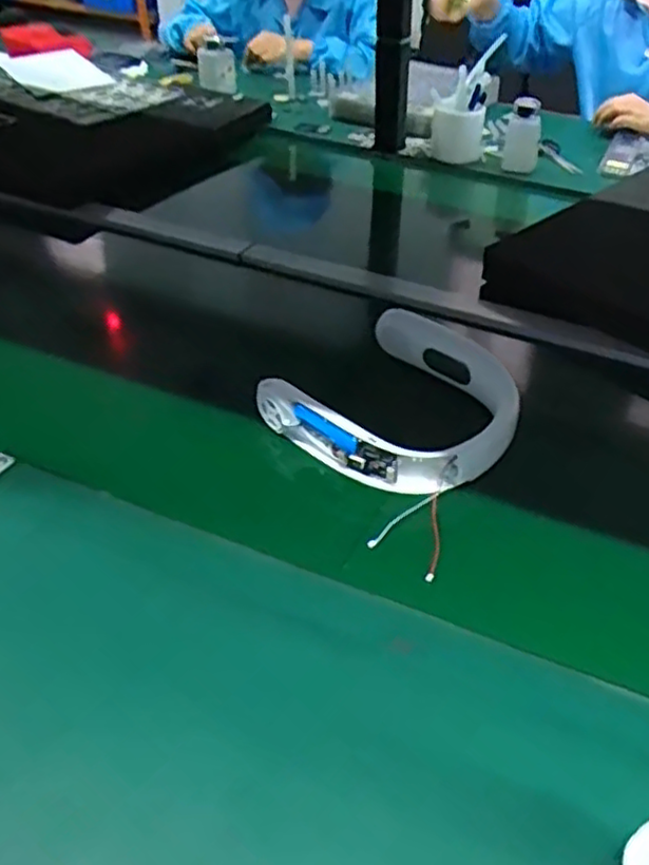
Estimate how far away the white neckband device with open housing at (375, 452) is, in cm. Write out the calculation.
Opposite edges: (262, 379), (451, 490)
True size: about 19.4 cm
Size in pixels = sqrt((451 - 262)^2 + (490 - 379)^2) = 219 px
Focal length: about 720 px
Distance from the camera = focal length * true size / size in pixels = 720 * 19.4 / 219 = 63.8 cm
